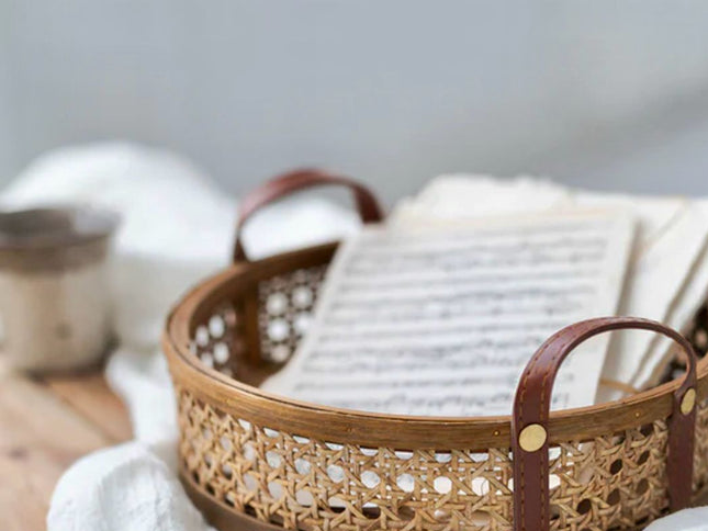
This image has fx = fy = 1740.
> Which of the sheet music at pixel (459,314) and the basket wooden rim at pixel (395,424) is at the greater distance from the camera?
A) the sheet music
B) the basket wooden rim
A) the sheet music
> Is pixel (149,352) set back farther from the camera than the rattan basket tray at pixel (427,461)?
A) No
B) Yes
B) Yes
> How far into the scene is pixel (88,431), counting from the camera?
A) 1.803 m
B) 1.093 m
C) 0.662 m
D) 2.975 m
B) 1.093 m
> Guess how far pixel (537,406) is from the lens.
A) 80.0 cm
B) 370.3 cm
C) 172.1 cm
A) 80.0 cm
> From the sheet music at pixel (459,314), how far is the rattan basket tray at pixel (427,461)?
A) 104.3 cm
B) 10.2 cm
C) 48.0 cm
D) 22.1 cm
D) 22.1 cm
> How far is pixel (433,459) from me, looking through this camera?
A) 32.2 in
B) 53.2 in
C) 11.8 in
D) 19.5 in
A) 32.2 in
